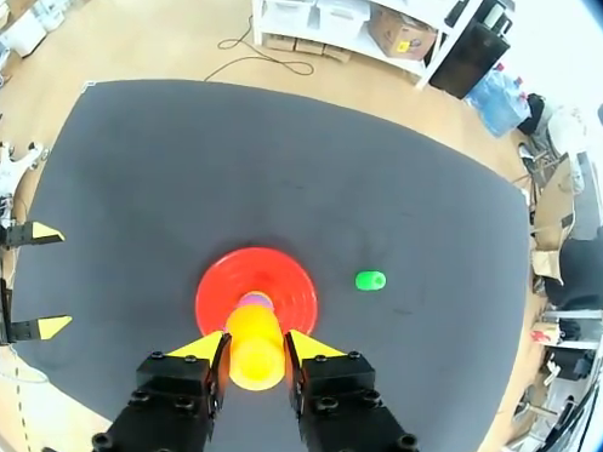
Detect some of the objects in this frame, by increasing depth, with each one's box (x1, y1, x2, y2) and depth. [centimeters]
1. green cylinder: [354, 270, 386, 291], 33.7 cm
2. red plate: [195, 247, 318, 336], 34.3 cm
3. white shelf: [260, 7, 425, 76], 108.0 cm
4. cardboard box: [323, 45, 352, 63], 118.9 cm
5. cardboard box: [295, 39, 324, 55], 121.3 cm
6. cardboard box: [263, 34, 295, 52], 124.9 cm

